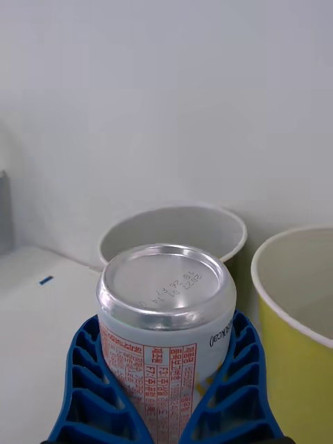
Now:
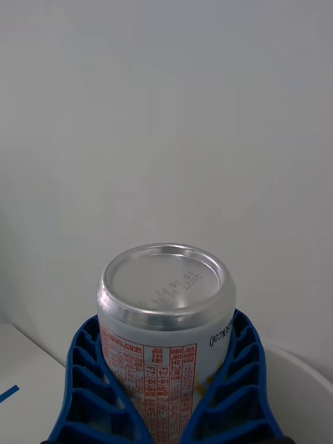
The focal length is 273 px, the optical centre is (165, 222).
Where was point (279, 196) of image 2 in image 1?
[208, 119]
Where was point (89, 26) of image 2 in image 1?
[98, 13]
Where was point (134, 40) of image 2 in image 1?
[128, 27]
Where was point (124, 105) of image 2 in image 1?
[123, 68]
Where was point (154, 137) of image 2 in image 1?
[143, 89]
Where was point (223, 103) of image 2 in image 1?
[180, 69]
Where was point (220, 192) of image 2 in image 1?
[180, 120]
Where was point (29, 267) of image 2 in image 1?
[51, 192]
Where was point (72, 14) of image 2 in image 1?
[85, 3]
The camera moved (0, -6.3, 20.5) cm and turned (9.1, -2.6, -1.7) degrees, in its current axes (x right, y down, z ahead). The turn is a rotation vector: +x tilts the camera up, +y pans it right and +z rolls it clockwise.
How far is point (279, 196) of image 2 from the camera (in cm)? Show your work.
Same point in image 1: (208, 119)
Lens distortion: small
With the camera's turn undone = (208, 119) rotated by (-9.1, 2.6, 1.7) degrees = (221, 167)
Disparity in x = 221 - 279 = -58 px
Pixels from centre = 221 - 165 = 56 px
Depth = (focal length * move right - pixels from centre * move ahead) / disparity = (273 * 0 - 56 * 20.5) / (-58) = (0 - 1148) / (-58) = -1148 / (-58) = 19.8 cm
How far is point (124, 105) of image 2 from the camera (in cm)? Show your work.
Same point in image 1: (123, 68)
Lens distortion: small
With the camera's turn undone = (123, 68) rotated by (-9.1, 2.6, 1.7) degrees = (142, 121)
Disparity in x = 142 - 124 = 18 px
Pixels from centre = 142 - 165 = -23 px
Depth = (focal length * move right - pixels from centre * move ahead) / disparity = (273 * 0 - (-23) * 20.5) / 18 = (0 - (-471.5)) / 18 = 471.5 / 18 = 26.2 cm
